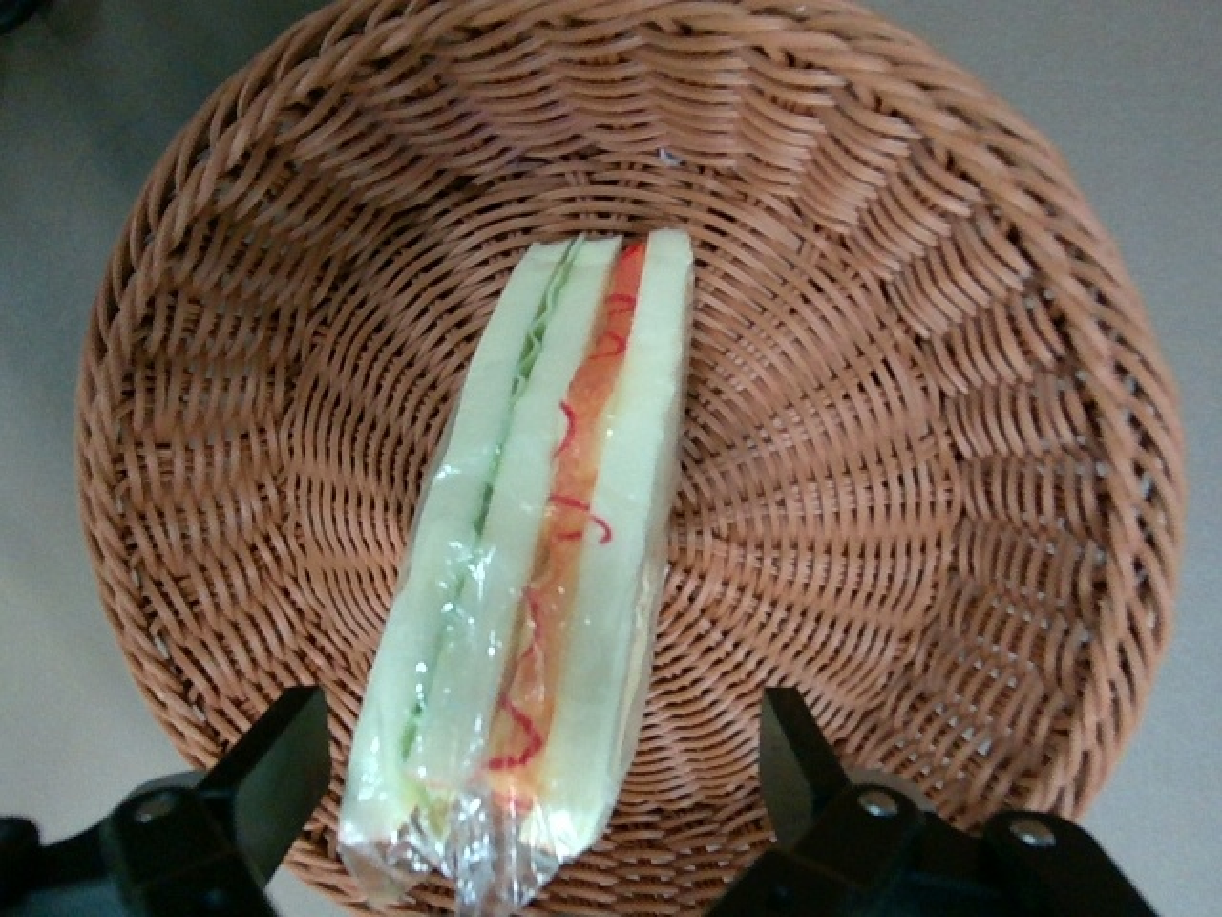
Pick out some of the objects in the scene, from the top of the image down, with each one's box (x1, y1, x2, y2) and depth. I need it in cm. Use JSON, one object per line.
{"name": "brown wicker basket", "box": [78, 0, 1184, 915], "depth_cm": 21.3}
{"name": "wrapped sandwich", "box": [340, 229, 693, 917], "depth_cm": 13.1}

